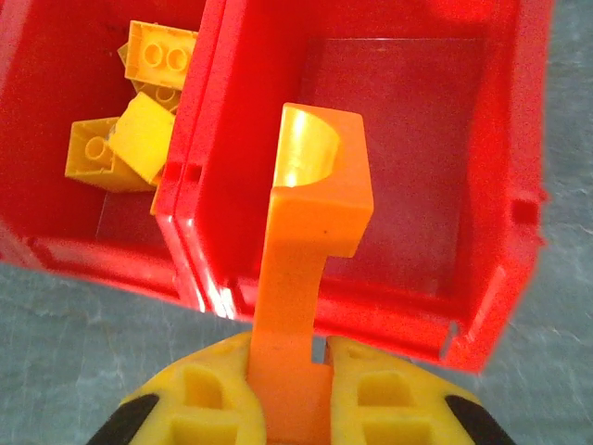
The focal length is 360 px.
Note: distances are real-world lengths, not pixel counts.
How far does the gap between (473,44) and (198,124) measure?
155 mm

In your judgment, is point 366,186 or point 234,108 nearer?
point 366,186

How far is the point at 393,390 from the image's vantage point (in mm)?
68

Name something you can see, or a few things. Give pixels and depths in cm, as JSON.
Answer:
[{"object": "orange curved brick", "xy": [315, 195], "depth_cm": 6.8}]

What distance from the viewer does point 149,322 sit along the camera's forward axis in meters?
0.219

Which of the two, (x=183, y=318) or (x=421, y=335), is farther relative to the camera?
(x=183, y=318)

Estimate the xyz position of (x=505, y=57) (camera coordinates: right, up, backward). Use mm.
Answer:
(75, 59, -131)

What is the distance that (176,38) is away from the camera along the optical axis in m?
0.202

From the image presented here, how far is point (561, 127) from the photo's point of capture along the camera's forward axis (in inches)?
7.07

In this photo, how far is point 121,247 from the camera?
182 millimetres

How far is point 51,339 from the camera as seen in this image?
23.6cm

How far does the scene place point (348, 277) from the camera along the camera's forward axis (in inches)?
7.50

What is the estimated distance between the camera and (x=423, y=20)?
19.0 centimetres

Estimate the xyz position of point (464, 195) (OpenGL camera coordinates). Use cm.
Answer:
(8.2, 1.2, -18.1)

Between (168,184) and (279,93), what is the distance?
0.084 metres

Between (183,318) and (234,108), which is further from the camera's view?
(183,318)

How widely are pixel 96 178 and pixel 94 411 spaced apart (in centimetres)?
14.1
